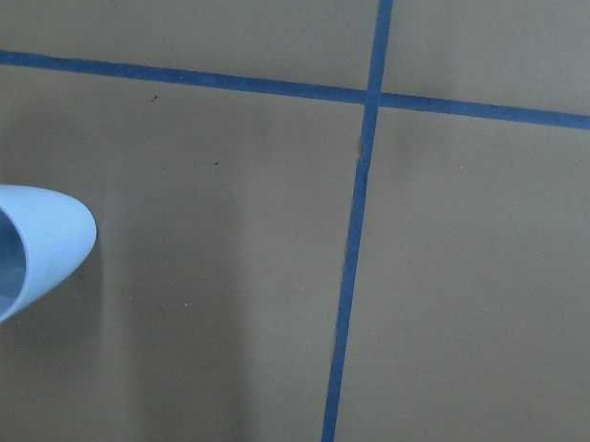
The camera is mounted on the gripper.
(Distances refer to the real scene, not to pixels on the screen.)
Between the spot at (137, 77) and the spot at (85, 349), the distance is 212 millimetres.
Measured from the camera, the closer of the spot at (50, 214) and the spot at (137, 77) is the spot at (50, 214).
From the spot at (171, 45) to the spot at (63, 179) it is 127 millimetres.
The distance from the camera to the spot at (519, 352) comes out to 344 millimetres.
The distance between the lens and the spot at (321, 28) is 314 millimetres.
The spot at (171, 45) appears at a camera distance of 317 millimetres.
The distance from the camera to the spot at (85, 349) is 347 millimetres.
